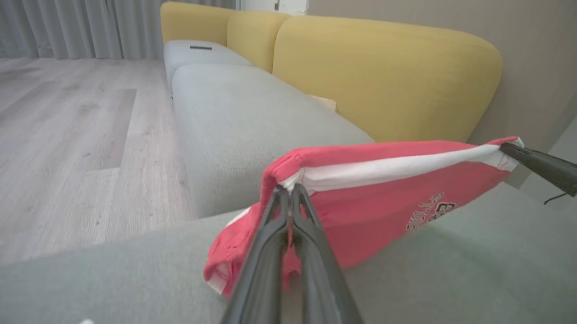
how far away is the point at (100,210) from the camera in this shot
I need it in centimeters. 74.5 centimeters
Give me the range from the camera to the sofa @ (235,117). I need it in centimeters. 65.2 centimeters
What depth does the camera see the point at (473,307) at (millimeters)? 234 millimeters
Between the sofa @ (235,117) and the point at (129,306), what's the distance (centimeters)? 53.6 centimeters
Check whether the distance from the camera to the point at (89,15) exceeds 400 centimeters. nope
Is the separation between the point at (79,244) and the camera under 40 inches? yep
